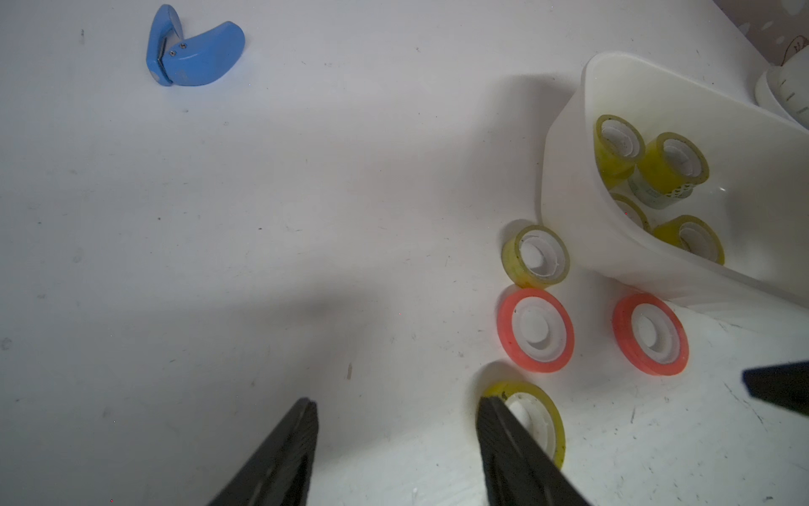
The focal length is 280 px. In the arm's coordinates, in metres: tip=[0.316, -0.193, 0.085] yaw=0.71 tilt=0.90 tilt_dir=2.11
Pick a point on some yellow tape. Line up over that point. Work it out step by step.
Yellow tape: pixel (535, 251)
Going straight down, the gripper lands at: (373, 397)
Offset right in the image ~ 0.119 m
Offset up in the image ~ 0.091 m
Image right, in the arm's axes = (cos(yaw), sin(yaw)) = (cos(0.71), sin(0.71)) = (0.758, 0.652)
Image up, in the arm's axes = (-sin(yaw), cos(yaw)) = (-0.652, 0.758)
Move = offset right * image right + offset up * image up = 0.119 * (0.758, 0.652) + 0.091 * (-0.652, 0.758) = (0.031, 0.147) m
New position = tip + move = (0.316, -0.193) + (0.031, 0.147) = (0.347, -0.046) m
Distance to move = sqrt(0.031**2 + 0.147**2) = 0.150 m
Lined up to begin with (within 0.02 m)? 0.150 >= 0.02, so no
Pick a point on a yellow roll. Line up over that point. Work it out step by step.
Yellow roll: pixel (535, 410)
Going straight down, the gripper lands at: (373, 397)
Offset right in the image ~ 0.093 m
Offset up in the image ~ -0.007 m
Image right, in the arm's axes = (cos(yaw), sin(yaw)) = (cos(0.71), sin(0.71)) = (0.758, 0.652)
Image up, in the arm's axes = (-sin(yaw), cos(yaw)) = (-0.652, 0.758)
Move = offset right * image right + offset up * image up = 0.093 * (0.758, 0.652) + (-0.007) * (-0.652, 0.758) = (0.075, 0.055) m
New position = tip + move = (0.316, -0.193) + (0.075, 0.055) = (0.391, -0.138) m
Distance to move = sqrt(0.075**2 + 0.055**2) = 0.093 m
Lined up to begin with (within 0.02 m)? 0.093 >= 0.02, so no
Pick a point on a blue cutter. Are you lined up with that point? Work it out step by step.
Blue cutter: pixel (189, 64)
Going straight down, the gripper lands at: (373, 397)
Offset right in the image ~ -0.138 m
Offset up in the image ~ 0.199 m
Image right, in the arm's axes = (cos(yaw), sin(yaw)) = (cos(0.71), sin(0.71)) = (0.758, 0.652)
Image up, in the arm's axes = (-sin(yaw), cos(yaw)) = (-0.652, 0.758)
Move = offset right * image right + offset up * image up = -0.138 * (0.758, 0.652) + 0.199 * (-0.652, 0.758) = (-0.234, 0.061) m
New position = tip + move = (0.316, -0.193) + (-0.234, 0.061) = (0.082, -0.132) m
Distance to move = sqrt((-0.234)**2 + 0.061**2) = 0.242 m
Lined up (within 0.02 m)? 0.242 >= 0.02, so no
